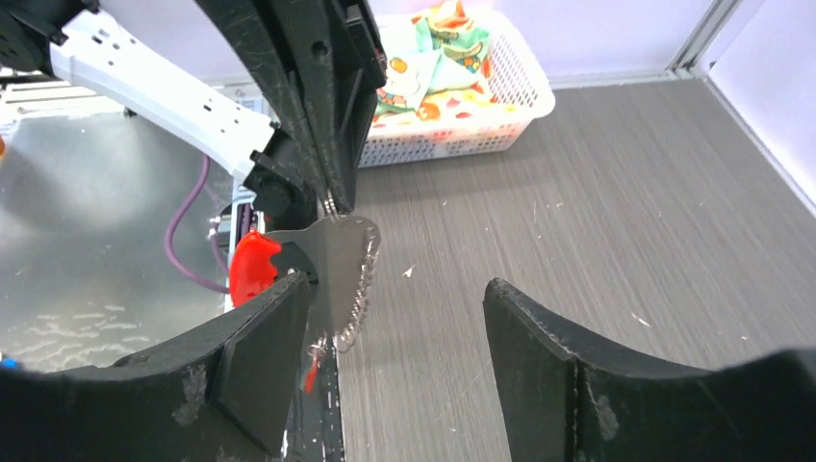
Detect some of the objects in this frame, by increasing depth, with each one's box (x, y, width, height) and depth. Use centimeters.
- white plastic basket: [360, 11, 195, 156], 63.2 cm
- colorful patterned cloth: [375, 1, 115, 115], 64.1 cm

